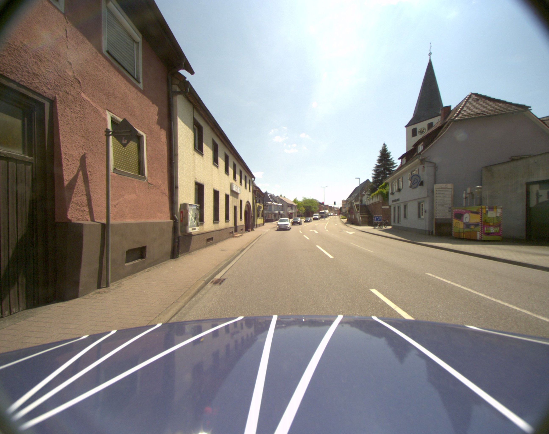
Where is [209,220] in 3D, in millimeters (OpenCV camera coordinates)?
(-3207, 47, 9314)

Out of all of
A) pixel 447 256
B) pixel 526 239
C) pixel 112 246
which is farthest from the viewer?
pixel 526 239

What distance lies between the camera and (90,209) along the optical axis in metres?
3.63

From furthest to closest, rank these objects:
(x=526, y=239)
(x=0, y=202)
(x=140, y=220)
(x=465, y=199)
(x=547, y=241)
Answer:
(x=465, y=199) > (x=526, y=239) > (x=547, y=241) > (x=140, y=220) > (x=0, y=202)

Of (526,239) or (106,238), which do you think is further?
(526,239)

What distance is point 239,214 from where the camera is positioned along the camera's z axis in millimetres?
15814

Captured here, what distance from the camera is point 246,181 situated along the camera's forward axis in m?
19.2

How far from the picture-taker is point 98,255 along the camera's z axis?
364 cm

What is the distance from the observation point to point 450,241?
11004 mm

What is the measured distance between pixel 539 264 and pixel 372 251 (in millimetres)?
4693

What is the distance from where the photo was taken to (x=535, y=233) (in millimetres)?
11144

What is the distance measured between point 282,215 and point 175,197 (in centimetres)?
7184

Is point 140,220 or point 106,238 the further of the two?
point 140,220

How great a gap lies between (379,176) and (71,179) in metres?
54.2

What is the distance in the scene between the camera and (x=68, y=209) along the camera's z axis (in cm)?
325

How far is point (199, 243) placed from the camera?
812 cm

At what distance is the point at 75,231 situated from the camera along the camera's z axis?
3342mm

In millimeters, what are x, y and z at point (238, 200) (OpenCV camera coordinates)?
(-2992, -1488, 15635)

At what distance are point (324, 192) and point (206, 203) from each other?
218 ft

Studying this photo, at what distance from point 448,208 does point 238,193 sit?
1459 centimetres

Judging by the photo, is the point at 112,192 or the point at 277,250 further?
the point at 277,250

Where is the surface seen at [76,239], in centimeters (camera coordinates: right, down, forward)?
(-337, 35, 327)

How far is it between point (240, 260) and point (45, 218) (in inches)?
212
